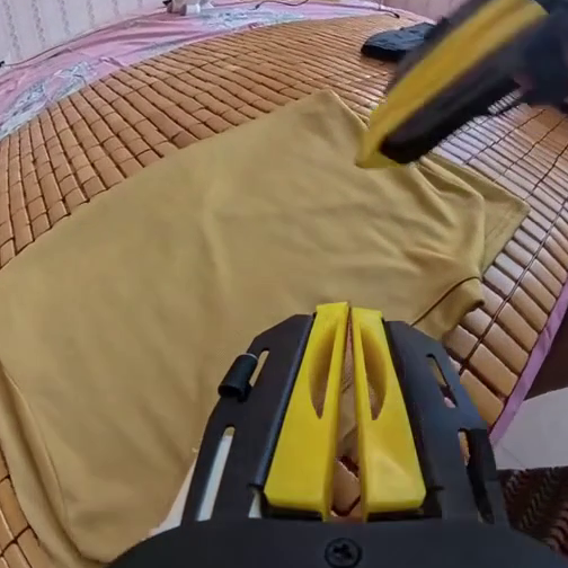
Operator: how far away is the point at 118,212 from the camera in this shot
Use millimetres.
Robot: 279
Operator: From where this photo was taken, how far away is the point at 246,154? Use millimetres.
Robot: 312
Operator: I want to know how far the point at 473,379 is from the point at 246,154. Use millimetres.
Robot: 286
Operator: What depth would a depth sensor at the camera report for the point at 123,475? Use millimetres.
Robot: 156
Operator: Determine whether the point at 473,379 is positioned at a distance of less than 400 millimetres from the camera.
Robot: Yep
Operator: Tell me which of the point at 375,180 and the point at 271,24 sits nearer to the lens.
Robot: point at 375,180
Operator: Give me the range from the camera to the point at 276,468. Use millimetres.
Robot: 65
